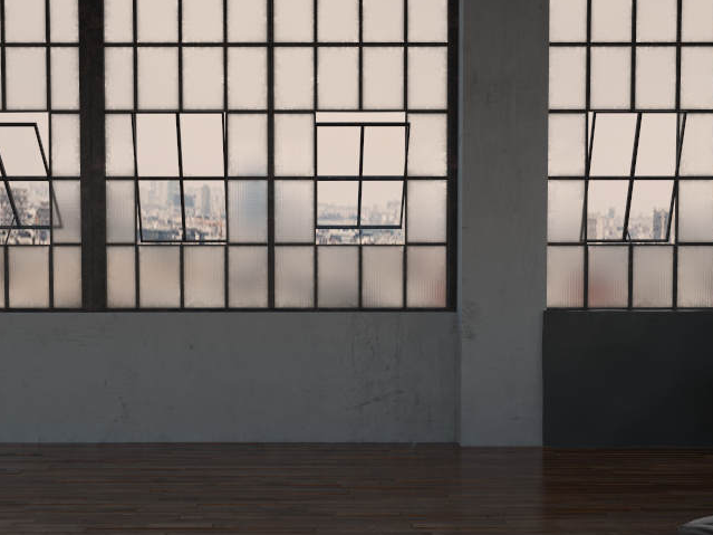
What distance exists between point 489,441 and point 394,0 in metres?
3.04

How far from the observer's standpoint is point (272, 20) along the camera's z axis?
6788 mm

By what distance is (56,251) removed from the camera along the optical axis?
6723 millimetres

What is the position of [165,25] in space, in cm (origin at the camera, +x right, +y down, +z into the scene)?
(-130, -164, 677)

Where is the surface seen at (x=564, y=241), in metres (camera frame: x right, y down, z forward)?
(1.42, -0.17, 6.86)

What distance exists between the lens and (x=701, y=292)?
22.6ft

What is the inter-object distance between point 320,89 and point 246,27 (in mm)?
659

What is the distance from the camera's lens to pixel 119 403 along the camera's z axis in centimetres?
665

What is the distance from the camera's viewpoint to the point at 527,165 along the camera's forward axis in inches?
260

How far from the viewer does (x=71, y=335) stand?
21.8ft

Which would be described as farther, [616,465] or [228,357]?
[228,357]

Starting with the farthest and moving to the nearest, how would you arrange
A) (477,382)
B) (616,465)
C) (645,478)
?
(477,382) → (616,465) → (645,478)

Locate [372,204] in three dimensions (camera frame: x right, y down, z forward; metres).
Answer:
(0.11, -0.44, 6.98)

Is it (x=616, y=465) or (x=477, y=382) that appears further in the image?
(x=477, y=382)

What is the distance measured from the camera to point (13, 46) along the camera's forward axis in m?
6.72

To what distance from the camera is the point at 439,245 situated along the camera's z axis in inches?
268

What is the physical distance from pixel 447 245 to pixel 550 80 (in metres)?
1.31

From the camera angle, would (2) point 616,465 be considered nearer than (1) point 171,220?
Yes

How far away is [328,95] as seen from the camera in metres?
6.81

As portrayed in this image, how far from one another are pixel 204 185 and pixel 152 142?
1.49 ft

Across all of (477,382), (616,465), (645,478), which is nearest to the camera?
(645,478)

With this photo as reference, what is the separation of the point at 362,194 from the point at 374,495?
2509mm

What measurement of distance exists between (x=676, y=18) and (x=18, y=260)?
188 inches
